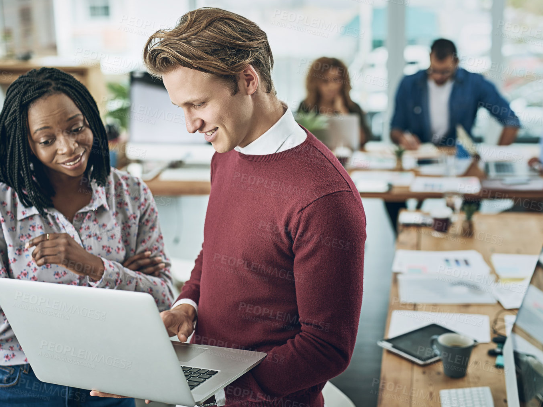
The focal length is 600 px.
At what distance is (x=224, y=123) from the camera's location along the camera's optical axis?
1.13 meters

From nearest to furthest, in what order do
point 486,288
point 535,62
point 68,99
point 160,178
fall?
point 68,99 < point 486,288 < point 160,178 < point 535,62

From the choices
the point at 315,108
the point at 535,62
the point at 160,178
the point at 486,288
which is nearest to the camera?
the point at 486,288

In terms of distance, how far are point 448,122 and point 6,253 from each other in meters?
3.38

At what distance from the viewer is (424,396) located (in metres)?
1.58

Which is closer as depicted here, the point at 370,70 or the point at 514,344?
the point at 514,344

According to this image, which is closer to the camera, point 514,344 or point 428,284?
point 514,344

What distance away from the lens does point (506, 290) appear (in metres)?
2.18

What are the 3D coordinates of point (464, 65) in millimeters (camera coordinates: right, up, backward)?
(1907, 1367, -5843)

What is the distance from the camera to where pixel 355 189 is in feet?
3.67

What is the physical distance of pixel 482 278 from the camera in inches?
90.3

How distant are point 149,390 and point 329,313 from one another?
0.36 m

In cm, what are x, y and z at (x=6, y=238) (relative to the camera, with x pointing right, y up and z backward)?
(-61, -8, -138)

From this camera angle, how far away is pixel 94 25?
257 inches

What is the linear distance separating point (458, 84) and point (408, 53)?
2.16 m

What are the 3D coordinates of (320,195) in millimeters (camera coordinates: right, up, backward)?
(87, 14, -1065)

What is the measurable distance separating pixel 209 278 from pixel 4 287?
41 cm

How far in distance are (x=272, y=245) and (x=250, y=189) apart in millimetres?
133

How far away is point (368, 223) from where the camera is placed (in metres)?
5.09

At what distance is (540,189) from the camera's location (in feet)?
10.7

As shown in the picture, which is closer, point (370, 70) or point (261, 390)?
point (261, 390)

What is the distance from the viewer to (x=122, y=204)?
1552 millimetres

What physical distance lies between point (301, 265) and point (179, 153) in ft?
8.97
